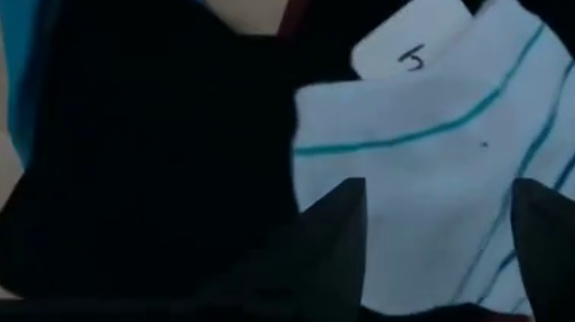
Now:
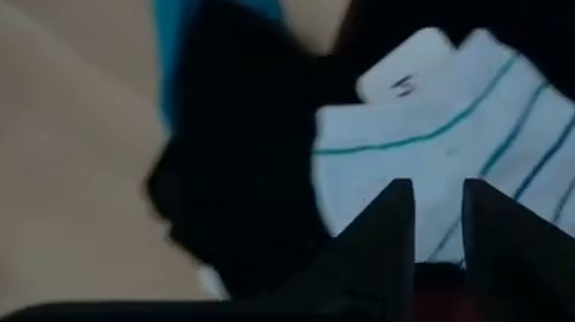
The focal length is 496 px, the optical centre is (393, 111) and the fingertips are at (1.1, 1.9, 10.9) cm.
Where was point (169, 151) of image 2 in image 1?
[21, 184]
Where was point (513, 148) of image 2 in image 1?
[550, 138]
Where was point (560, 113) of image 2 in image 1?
out of view
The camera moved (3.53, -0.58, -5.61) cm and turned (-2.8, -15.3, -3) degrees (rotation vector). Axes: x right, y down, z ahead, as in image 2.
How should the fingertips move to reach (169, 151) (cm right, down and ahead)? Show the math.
Same point in image 1: (21, 184)
Lens distortion: small
Without the rotation = (21, 184) rotated by (2.8, 15.3, 3) degrees = (196, 137)
Disparity in x = 196 − 169 = 27 px
Pixels from centre = 196 − 393 = -197 px
Depth = (focal length × move right − pixels from centre × move ahead) / disparity = (496 × 3.53 − (-197) × (-5.61)) / 27 = (1750.88 − 1105.17) / 27 = 645.71 / 27 = 23.9 cm
Right of the camera = (x − centre x) × depth / focal length = (169 − 393) × 23.9 / 496 = -10.8 cm
Down from the camera = (y − centre y) × depth / focal length = (151 − 111) × 23.9 / 496 = 1.9 cm
From the fingertips = (right, down, depth) − fingertips = (-10.8, 1.9, 23.9) − (1.1, 1.9, 10.9) = (-11.9, 0.0, 13.0) cm
Would closing now pinch that exact spot? no
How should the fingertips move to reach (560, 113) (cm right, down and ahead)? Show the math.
Same point in image 1: out of view, so can't triangulate
Depth ≈ 18.9 cm
Right of the camera = (x − centre x) × depth / focal length = (560 − 393) × 18.9 / 496 = 6.4 cm
Down from the camera = (y − centre y) × depth / focal length = (113 − 111) × 18.9 / 496 = 0.1 cm
From the fingertips = (right, down, depth) − fingertips = (6.4, 0.1, 18.9) − (1.1, 1.9, 10.9) = (5.3, -1.8, 8.0) cm
Would closing now pinch that exact spot? no
